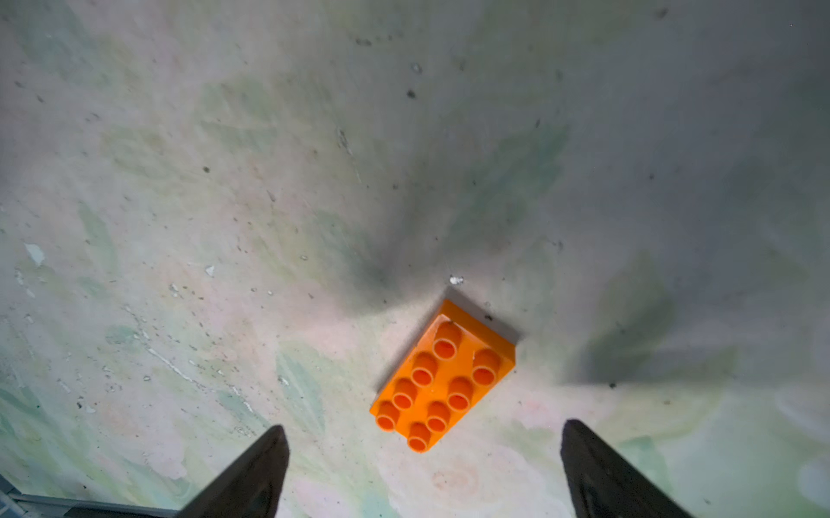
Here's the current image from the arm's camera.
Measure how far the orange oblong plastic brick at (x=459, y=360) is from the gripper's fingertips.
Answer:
27mm.
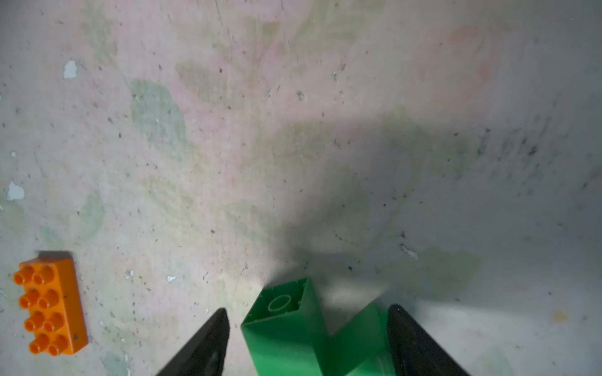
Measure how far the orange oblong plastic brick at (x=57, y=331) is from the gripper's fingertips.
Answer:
179mm.
